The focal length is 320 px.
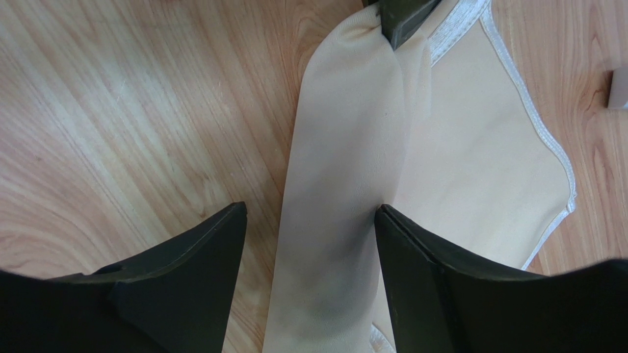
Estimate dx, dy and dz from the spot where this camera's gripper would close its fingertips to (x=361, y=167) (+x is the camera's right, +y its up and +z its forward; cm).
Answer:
(2.5, 2.1, 0.4)

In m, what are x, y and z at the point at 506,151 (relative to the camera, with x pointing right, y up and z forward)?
(0.133, 0.016, 0.214)

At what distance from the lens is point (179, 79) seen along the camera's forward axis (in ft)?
0.443

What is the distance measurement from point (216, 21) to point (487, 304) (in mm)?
141

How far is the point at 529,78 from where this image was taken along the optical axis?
0.693 feet

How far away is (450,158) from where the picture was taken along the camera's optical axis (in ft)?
0.645

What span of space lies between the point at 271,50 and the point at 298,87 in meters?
0.021

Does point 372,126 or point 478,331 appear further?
point 372,126

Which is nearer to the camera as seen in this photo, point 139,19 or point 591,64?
point 139,19

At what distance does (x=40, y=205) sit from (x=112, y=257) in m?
0.034

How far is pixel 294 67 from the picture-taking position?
0.152 metres

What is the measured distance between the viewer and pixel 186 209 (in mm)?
144

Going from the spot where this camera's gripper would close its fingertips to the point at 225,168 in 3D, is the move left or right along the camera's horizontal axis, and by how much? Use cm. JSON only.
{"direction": "left", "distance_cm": 3.9}

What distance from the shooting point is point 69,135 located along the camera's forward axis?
0.407 feet

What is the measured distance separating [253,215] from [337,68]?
81 millimetres

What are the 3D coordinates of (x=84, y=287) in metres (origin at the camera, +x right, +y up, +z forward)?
(-0.034, -0.017, 0.047)

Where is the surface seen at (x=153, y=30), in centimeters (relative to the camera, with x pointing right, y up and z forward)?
(-6.4, 6.0, 12.9)

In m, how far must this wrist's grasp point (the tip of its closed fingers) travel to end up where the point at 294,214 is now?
0.011

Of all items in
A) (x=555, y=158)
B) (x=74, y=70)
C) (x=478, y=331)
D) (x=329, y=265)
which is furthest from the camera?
(x=555, y=158)

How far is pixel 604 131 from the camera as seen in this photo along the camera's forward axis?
25.0 cm

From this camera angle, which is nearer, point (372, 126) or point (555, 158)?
point (372, 126)

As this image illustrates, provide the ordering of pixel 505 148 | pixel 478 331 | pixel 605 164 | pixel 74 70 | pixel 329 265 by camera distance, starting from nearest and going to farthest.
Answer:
pixel 478 331, pixel 74 70, pixel 329 265, pixel 505 148, pixel 605 164

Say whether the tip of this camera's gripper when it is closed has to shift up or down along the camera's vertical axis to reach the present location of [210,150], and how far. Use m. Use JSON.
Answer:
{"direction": "up", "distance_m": 0.029}

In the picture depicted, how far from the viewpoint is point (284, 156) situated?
158mm

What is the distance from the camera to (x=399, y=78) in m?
0.150

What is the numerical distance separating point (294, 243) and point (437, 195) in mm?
98

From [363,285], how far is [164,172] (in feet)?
0.375
